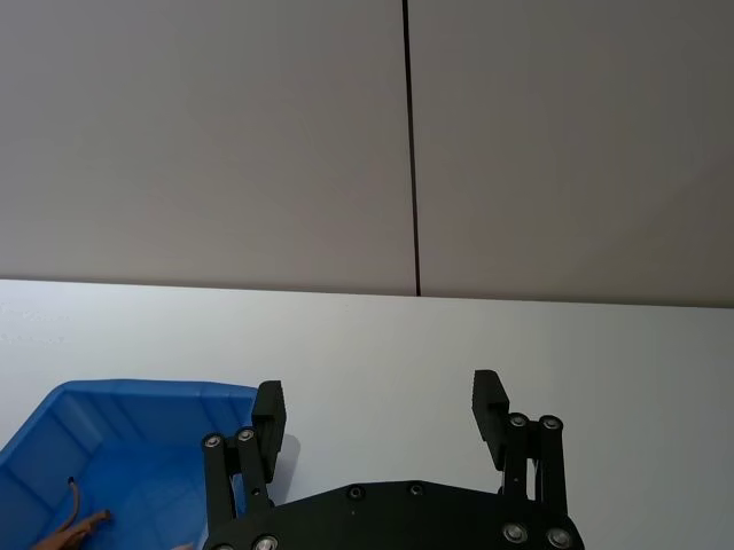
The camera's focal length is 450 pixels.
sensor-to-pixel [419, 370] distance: 0.425 m
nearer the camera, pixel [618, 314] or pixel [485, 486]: pixel [485, 486]
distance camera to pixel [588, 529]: 0.299 m
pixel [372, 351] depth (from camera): 0.451 m
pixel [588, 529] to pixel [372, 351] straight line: 0.229 m
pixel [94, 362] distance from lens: 0.477 m
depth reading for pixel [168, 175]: 0.487 m
